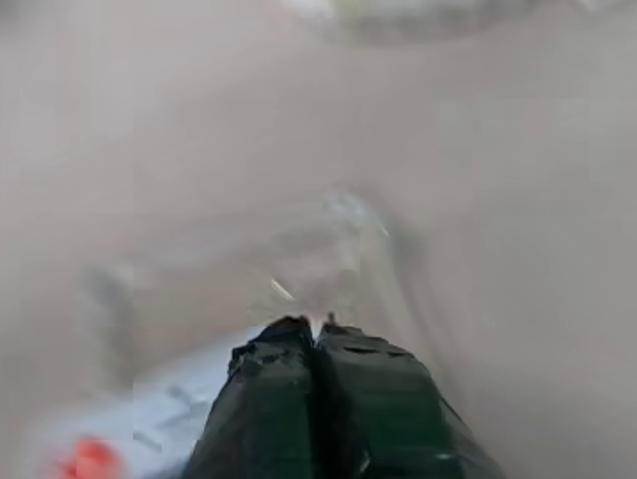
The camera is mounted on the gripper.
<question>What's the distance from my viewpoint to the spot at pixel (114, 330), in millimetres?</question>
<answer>135 mm</answer>
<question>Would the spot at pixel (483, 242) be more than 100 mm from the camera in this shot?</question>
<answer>Yes</answer>
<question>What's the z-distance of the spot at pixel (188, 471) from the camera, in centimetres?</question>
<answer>6.8 cm</answer>
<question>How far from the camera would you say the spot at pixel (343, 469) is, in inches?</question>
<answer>2.6 in</answer>
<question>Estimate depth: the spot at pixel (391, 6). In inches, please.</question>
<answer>6.3 in</answer>
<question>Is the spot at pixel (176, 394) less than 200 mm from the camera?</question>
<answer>Yes</answer>
